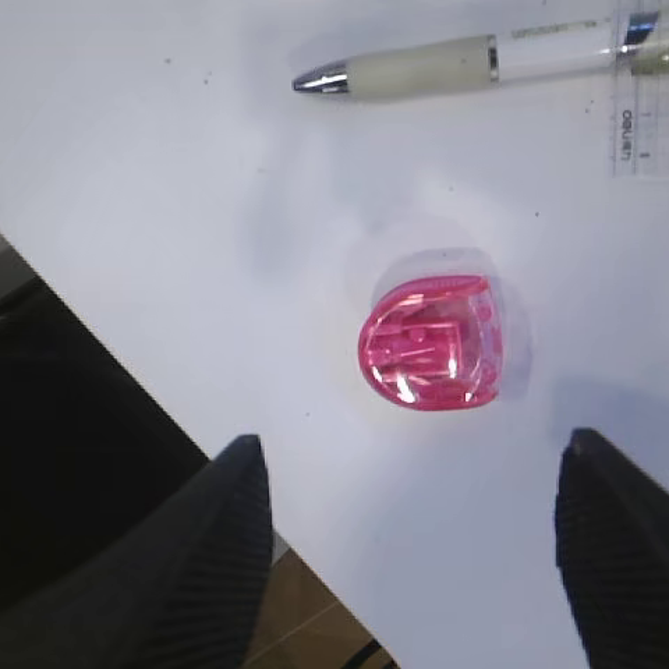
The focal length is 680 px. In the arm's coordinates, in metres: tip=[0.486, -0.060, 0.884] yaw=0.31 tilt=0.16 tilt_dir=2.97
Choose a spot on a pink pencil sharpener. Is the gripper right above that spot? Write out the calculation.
Pink pencil sharpener: at (429, 343)
Spot straight below the gripper: (440, 310)
Gap right in the image ≈ -0.003 m
Gap up in the image ≈ -0.010 m
Image right, in the arm's axes = (cos(yaw), sin(yaw)) = (cos(0.31), sin(0.31)) = (0.952, 0.305)
Image up, in the arm's axes = (-sin(yaw), cos(yaw)) = (-0.305, 0.952)
Move = gap right · image right + gap up · image up = -0.003 · (0.952, 0.305) + (-0.010) · (-0.305, 0.952) = (0.000, -0.010) m
Target = tip + move = (0.486, -0.060) + (0.000, -0.010) = (0.486, -0.070) m
Length of the move = √(0.000² + (-0.010)²) = 0.010 m
Lined up (within 0.02 m)? 0.010 < 0.02, so yes
